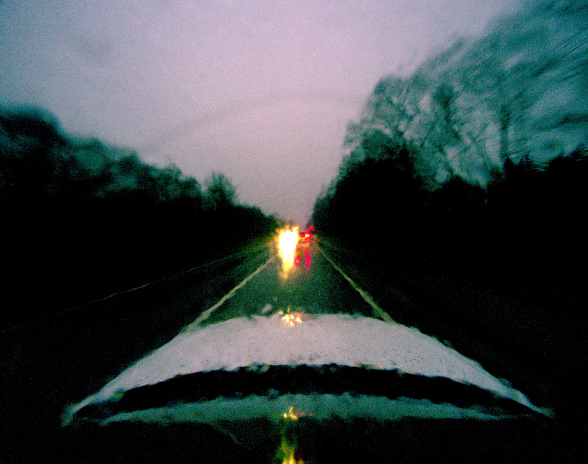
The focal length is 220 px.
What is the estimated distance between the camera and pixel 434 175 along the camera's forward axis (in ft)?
72.7

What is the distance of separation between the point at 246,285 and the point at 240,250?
14.7 m

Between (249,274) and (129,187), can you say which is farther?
(129,187)

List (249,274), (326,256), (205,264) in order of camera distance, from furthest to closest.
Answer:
1. (326,256)
2. (205,264)
3. (249,274)

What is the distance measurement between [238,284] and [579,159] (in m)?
13.5

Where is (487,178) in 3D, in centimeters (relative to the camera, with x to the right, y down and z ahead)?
(1516, -412, 1762)

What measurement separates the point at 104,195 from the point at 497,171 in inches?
1446

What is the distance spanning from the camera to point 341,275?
761 cm

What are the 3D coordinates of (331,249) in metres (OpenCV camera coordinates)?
(2.79, 1.54, 18.40)

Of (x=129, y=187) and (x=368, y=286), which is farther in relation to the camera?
(x=129, y=187)

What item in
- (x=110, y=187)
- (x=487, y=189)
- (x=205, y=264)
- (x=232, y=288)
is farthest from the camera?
(x=110, y=187)

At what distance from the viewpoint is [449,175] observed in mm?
23260

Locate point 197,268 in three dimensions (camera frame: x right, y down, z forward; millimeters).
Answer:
(-4770, 1774, 10416)

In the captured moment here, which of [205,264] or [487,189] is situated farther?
[487,189]

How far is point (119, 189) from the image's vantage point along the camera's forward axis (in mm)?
19513

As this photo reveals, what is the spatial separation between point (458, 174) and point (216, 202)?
31853mm

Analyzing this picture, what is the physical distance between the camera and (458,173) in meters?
22.6

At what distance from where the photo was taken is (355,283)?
6399 mm

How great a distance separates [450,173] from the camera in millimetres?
26396

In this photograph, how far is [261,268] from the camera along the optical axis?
954cm

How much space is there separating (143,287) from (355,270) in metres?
7.52

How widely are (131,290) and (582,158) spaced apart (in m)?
16.6

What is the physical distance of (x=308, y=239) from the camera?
21.6 metres
